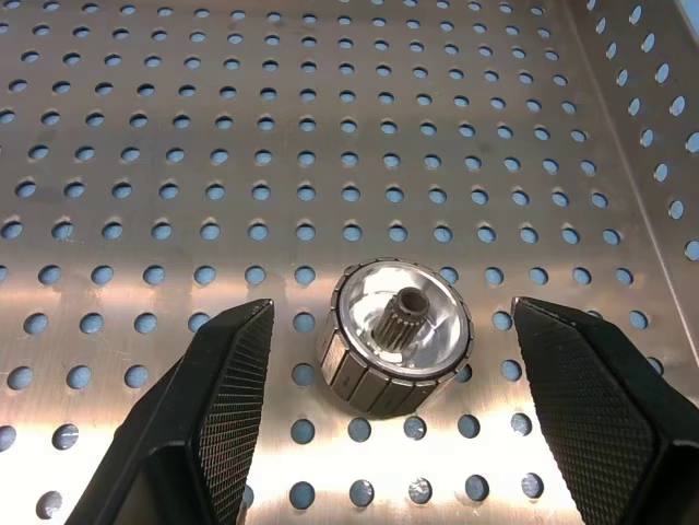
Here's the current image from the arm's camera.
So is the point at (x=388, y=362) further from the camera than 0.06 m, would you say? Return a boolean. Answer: true
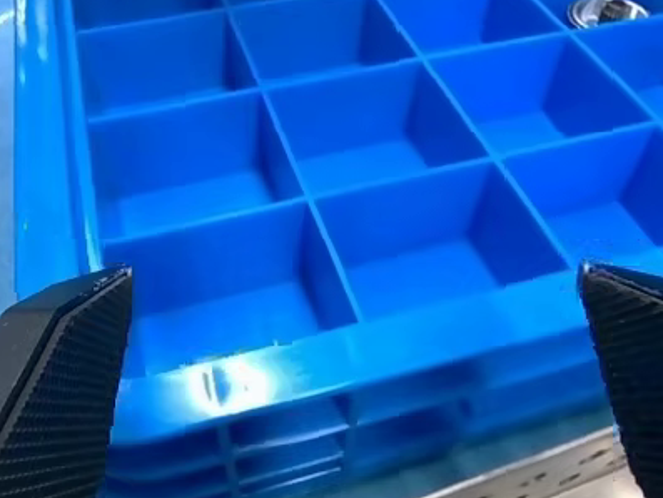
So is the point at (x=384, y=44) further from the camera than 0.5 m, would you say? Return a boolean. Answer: false
